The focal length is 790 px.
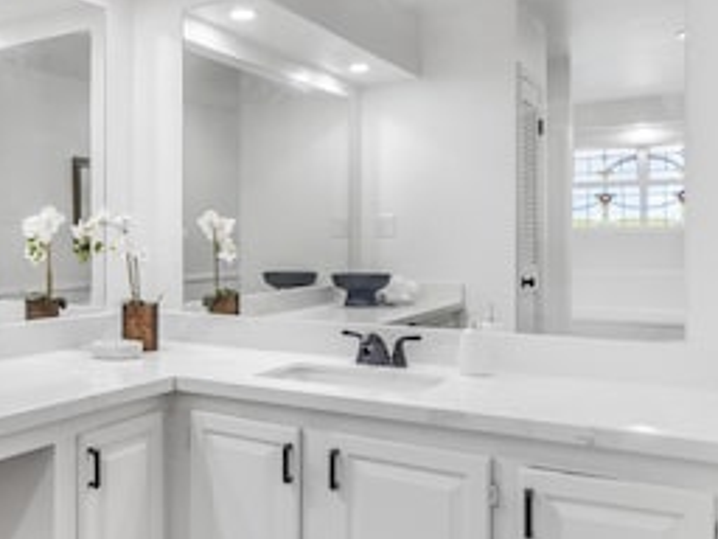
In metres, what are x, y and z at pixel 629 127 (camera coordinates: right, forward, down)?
(0.70, 2.40, -0.39)

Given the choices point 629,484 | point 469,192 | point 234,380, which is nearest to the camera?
point 629,484

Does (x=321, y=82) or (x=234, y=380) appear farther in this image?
(x=321, y=82)

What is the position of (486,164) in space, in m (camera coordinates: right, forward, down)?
(0.36, 2.58, -0.33)

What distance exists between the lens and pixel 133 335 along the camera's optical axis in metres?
2.77

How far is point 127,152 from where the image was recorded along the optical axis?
2971 millimetres

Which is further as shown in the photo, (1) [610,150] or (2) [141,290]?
(2) [141,290]

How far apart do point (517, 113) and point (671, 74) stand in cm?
40

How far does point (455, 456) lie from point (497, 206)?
2.96ft

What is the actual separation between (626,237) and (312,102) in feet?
3.56

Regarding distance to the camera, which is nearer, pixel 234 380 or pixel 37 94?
pixel 234 380

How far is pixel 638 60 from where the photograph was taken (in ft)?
7.83

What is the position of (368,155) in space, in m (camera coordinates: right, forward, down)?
(0.01, 2.73, -0.39)

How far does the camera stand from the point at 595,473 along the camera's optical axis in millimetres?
1867

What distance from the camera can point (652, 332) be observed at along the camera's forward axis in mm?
2380

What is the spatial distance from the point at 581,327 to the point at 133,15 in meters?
1.99

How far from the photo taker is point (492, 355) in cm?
251

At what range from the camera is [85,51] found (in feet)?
9.21

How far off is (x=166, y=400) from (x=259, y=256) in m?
0.79

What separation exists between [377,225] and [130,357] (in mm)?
950

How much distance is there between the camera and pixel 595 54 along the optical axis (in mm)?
2438

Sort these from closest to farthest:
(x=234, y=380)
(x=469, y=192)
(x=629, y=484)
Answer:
(x=629, y=484), (x=234, y=380), (x=469, y=192)

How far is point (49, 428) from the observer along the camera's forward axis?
5.96ft
